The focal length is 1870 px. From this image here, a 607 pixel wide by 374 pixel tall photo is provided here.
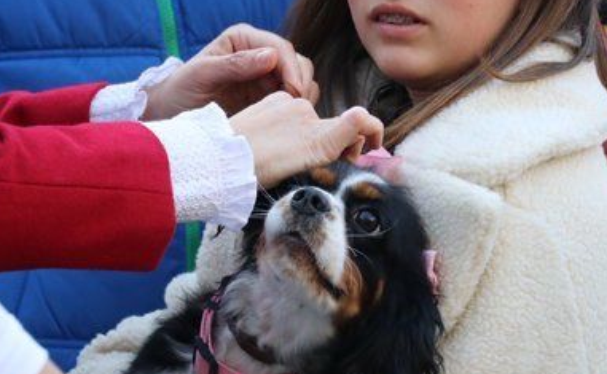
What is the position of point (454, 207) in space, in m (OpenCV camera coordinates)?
(0.21, 0.03, 2.54)

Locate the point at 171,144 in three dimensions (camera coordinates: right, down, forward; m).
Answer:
(-0.17, -0.06, 2.44)

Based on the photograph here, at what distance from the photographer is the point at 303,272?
2.55m

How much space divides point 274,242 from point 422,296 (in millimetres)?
222

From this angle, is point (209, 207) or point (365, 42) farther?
point (365, 42)

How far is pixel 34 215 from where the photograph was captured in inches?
91.9

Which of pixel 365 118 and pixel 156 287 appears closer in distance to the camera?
pixel 365 118

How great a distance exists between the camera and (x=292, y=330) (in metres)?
2.61

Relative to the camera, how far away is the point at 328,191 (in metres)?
2.60

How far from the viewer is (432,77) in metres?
2.83

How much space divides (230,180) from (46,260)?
255 millimetres

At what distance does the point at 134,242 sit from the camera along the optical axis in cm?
239

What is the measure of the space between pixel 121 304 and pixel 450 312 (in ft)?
2.64

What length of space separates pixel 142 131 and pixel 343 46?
646 mm

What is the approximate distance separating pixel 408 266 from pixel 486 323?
14 centimetres

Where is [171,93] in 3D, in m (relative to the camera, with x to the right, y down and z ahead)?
(-0.20, -0.14, 2.85)

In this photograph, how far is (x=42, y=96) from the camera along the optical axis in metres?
2.95

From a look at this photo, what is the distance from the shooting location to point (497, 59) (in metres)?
2.76

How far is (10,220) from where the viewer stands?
2.33m

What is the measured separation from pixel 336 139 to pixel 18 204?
0.47 m

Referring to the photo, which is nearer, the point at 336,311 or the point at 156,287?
the point at 336,311
